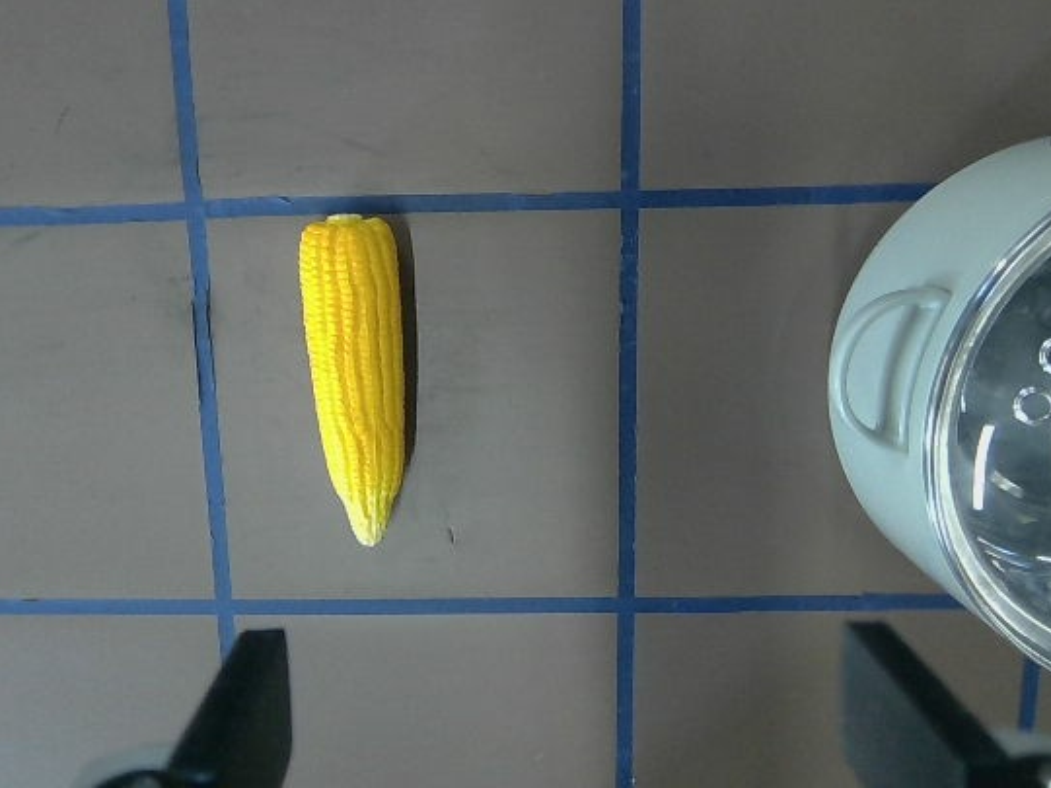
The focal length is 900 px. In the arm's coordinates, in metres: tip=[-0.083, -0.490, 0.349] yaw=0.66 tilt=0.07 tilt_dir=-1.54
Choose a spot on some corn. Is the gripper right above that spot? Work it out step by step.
Corn: at (349, 261)
Spot straight below the gripper: (534, 325)
Error right in the image ≈ -0.095 m
Error up in the image ≈ 0.039 m
Image right, in the arm's axes = (cos(yaw), sin(yaw)) = (cos(0.66), sin(0.66)) = (0.790, 0.613)
Image up, in the arm's axes = (-sin(yaw), cos(yaw)) = (-0.613, 0.790)
Move = error right * image right + error up * image up = -0.095 * (0.790, 0.613) + 0.039 * (-0.613, 0.790) = (-0.099, -0.027) m
Target = tip + move = (-0.083, -0.490) + (-0.099, -0.027) = (-0.182, -0.517) m
Length of the move = sqrt((-0.099)^2 + (-0.027)^2) = 0.103 m
Lined up (within 0.02 m)? 0.103 >= 0.02, so no
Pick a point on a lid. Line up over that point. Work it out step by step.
Lid: at (1014, 436)
Spot straight below the gripper: (534, 325)
Error right in the image ≈ 0.242 m
Error up in the image ≈ -0.050 m
Image right, in the arm's axes = (cos(yaw), sin(yaw)) = (cos(0.66), sin(0.66)) = (0.790, 0.613)
Image up, in the arm's axes = (-sin(yaw), cos(yaw)) = (-0.613, 0.790)
Move = error right * image right + error up * image up = 0.242 * (0.790, 0.613) + (-0.050) * (-0.613, 0.790) = (0.222, 0.109) m
Target = tip + move = (-0.083, -0.490) + (0.222, 0.109) = (0.139, -0.381) m
Length of the move = sqrt(0.222^2 + 0.109^2) = 0.247 m
Lined up before moving (within 0.02 m)? 0.247 >= 0.02, so no
